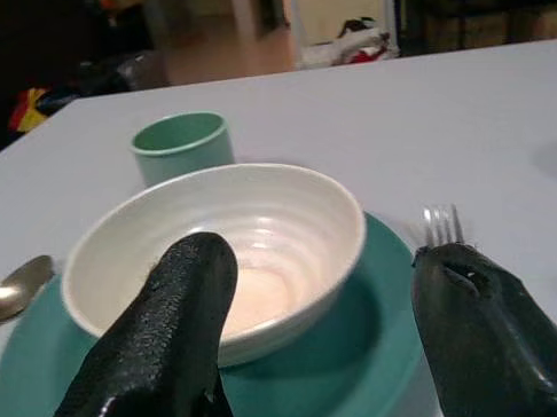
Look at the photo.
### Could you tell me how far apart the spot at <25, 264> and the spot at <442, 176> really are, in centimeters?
33.5 cm.

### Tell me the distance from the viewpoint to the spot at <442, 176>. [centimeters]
38.7 cm.

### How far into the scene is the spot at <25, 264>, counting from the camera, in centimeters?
35.0 cm.

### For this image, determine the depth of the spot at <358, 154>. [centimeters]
45.0 cm.

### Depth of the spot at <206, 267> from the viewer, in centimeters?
8.2 cm.

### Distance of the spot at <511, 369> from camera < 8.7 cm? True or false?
True.

